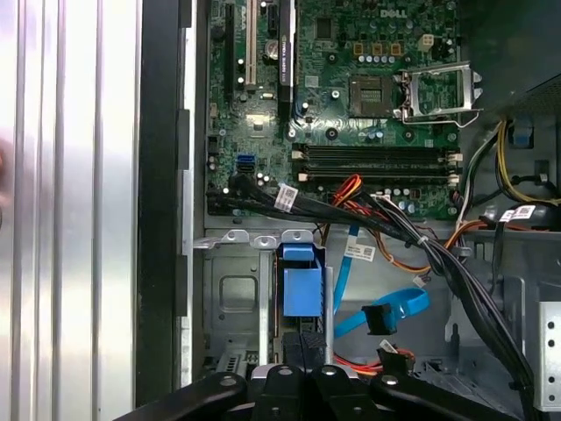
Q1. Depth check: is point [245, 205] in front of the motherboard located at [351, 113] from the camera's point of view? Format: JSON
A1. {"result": true}

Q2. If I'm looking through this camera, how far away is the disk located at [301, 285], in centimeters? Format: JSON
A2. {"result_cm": 19.3}

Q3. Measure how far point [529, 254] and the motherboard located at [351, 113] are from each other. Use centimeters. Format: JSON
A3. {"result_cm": 18.9}

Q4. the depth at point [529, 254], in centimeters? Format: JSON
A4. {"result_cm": 24.4}

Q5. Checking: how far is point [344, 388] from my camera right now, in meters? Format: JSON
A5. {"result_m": 0.105}

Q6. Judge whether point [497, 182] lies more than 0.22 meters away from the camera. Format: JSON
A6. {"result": true}

